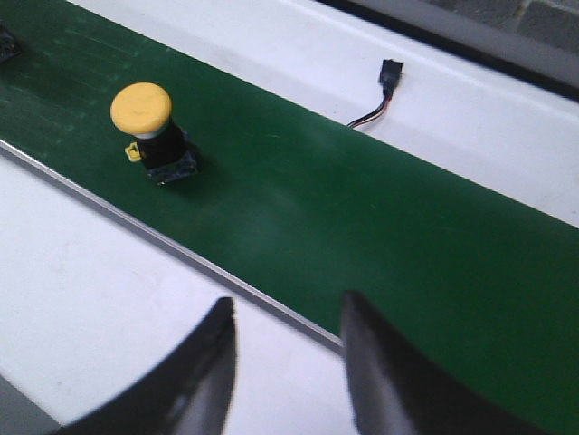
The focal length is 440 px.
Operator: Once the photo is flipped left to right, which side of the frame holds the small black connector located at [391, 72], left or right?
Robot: left
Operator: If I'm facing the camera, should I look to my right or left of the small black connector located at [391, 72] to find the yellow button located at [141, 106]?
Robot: right
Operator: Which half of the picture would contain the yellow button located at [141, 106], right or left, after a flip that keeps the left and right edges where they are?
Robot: left
